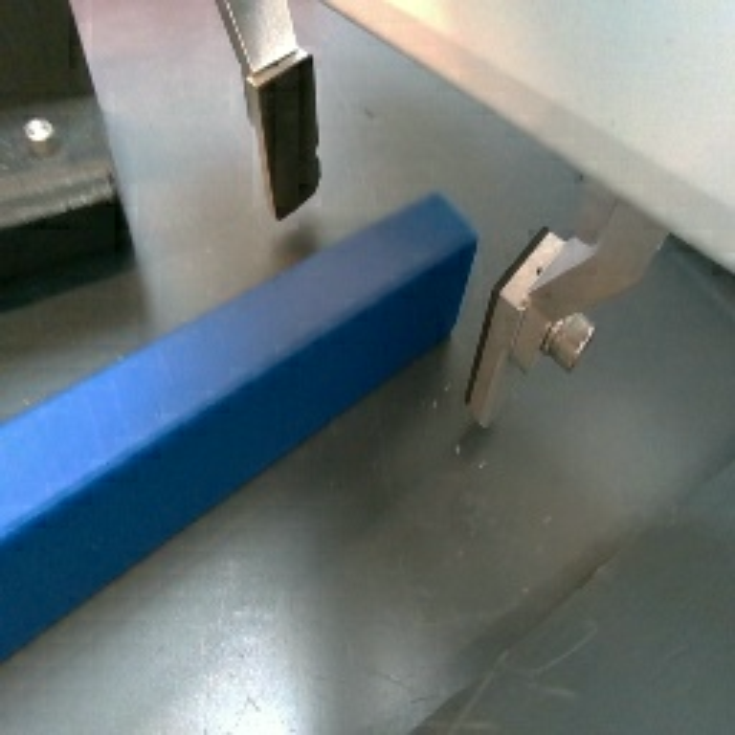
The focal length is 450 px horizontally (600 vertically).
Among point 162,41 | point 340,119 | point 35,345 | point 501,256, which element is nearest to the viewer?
point 35,345

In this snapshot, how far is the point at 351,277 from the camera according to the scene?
11.8cm

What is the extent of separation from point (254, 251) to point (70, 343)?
64 mm

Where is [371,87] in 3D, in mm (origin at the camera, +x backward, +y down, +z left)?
(-233, -110, -6)

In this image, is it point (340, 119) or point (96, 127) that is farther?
point (340, 119)

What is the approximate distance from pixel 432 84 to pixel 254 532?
203 millimetres

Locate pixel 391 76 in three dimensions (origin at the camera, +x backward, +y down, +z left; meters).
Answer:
(-0.240, -0.118, -0.018)

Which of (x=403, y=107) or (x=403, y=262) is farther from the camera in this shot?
(x=403, y=107)

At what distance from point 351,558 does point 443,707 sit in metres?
0.035

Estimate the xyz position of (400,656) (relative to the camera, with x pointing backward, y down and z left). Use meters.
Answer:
(-0.107, 0.052, -0.010)

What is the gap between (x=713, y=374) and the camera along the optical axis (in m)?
0.158

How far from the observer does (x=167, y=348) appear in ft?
0.335

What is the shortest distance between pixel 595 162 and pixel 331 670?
9.5cm

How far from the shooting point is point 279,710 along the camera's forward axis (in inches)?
3.91

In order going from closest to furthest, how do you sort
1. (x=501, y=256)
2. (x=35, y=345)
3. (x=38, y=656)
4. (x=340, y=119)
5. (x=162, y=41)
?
(x=38, y=656) → (x=35, y=345) → (x=501, y=256) → (x=340, y=119) → (x=162, y=41)

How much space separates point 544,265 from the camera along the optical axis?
108 millimetres

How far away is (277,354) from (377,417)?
44mm

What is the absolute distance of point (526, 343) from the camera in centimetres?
11.2

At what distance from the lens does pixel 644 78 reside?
58mm

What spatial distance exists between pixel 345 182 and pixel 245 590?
132mm

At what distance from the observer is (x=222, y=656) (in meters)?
0.103

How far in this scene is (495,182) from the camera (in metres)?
0.202

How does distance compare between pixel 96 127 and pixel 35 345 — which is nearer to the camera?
pixel 35 345
